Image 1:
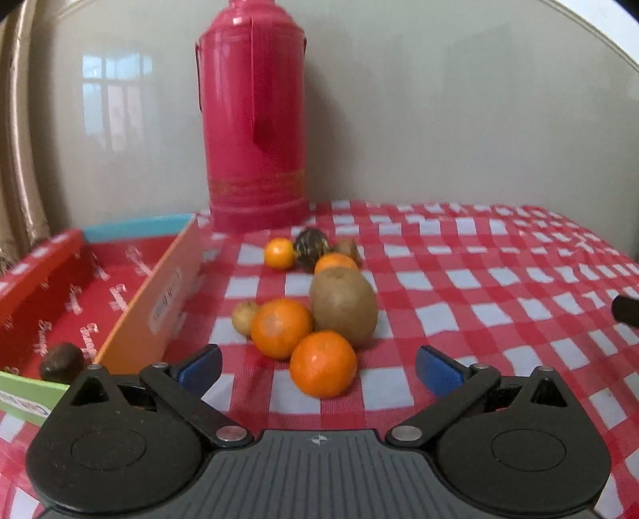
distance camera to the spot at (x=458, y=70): 41.2 centimetres.
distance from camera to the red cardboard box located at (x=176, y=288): 22.9 centimetres.
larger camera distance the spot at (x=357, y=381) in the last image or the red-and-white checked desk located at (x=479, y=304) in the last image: The red-and-white checked desk located at (x=479, y=304) in the last image.
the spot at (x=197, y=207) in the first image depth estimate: 52.2 centimetres.
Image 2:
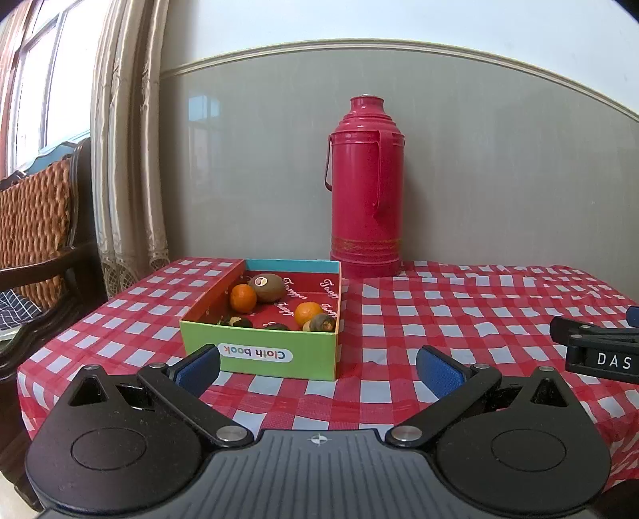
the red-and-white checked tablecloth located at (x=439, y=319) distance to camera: 41.3 centimetres.
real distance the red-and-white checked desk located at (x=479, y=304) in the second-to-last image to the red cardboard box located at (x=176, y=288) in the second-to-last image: 26.8 centimetres.
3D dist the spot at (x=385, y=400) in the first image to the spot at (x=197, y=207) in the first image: 49.2 centimetres.
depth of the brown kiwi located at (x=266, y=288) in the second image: 45.0 centimetres.
